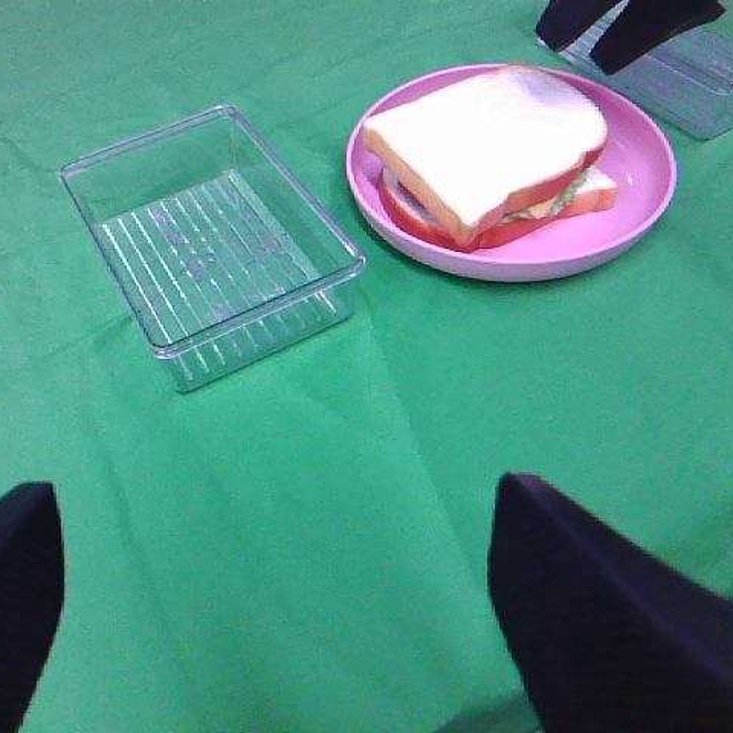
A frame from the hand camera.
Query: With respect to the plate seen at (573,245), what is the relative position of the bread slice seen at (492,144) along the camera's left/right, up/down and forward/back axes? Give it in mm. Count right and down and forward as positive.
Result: -51, -65, +2
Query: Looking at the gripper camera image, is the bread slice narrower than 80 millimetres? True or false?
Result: false
